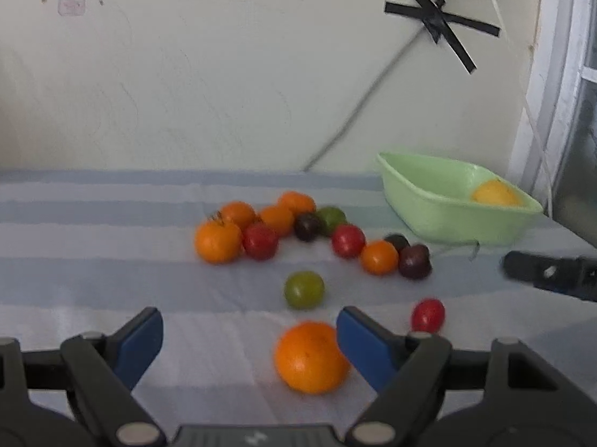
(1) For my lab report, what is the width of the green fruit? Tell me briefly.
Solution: Around 29 millimeters, I'd say.
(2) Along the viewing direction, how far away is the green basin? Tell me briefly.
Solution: Roughly 340 millimeters from the viewpoint.
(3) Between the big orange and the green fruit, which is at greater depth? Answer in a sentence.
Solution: The green fruit is the farther one.
